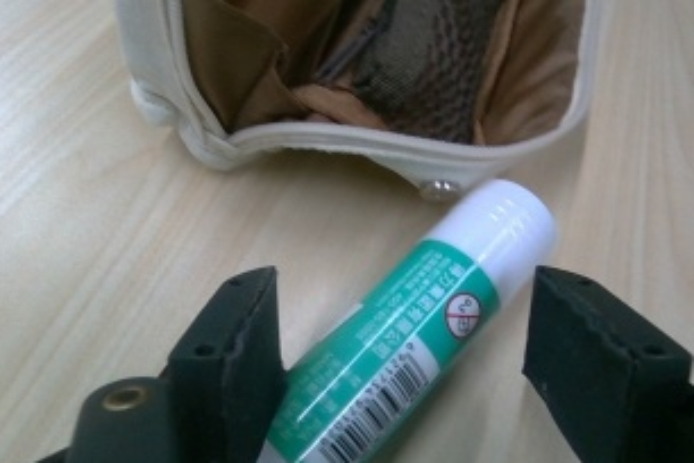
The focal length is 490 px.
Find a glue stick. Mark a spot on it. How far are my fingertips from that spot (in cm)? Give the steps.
Where the fingertips would meet: pixel (398, 305), depth ≈ 11.4 cm
Glue stick: pixel (409, 341), depth ≈ 9.5 cm
Ahead = object depth - fingertip depth = 9.5 - 11.4 = -1.9 cm
Right of the fingertips ≈ 0.1 cm
Down from the fingertips ≈ 0.6 cm
Straight-line distance = √(ahead² + right² + down²) = √((-1.9)² + 0.1² + 0.6²) = 2.0 cm
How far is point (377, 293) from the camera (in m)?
0.104
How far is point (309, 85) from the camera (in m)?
0.118
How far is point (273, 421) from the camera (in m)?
0.087
